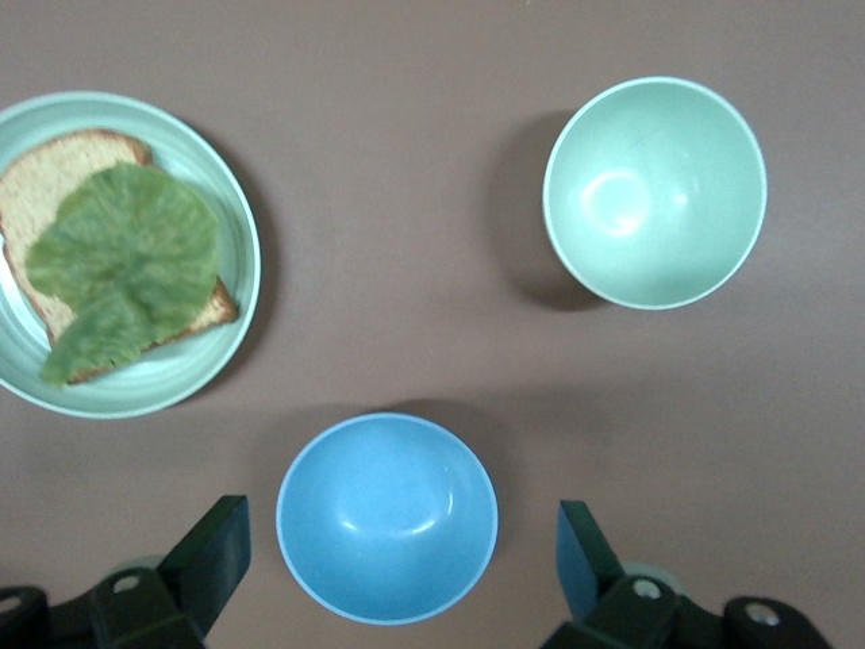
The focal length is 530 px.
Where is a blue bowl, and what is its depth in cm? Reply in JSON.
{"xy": [388, 513], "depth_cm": 36.7}
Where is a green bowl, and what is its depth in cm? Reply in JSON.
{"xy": [656, 176], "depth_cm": 34.9}
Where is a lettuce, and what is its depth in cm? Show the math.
Location: (127, 249)
Edge pixels: (110, 168), (138, 357)
Size in pixels = √((138 − 110)² + (357 − 168)²) = 191 px
Real size ≈ 11.5 cm
Distance = focal length × real size ÷ size in pixels = 530 × 11.5 ÷ 191 = 31.9 cm
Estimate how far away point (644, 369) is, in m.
0.373
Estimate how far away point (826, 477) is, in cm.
38.8
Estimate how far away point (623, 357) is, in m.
0.372
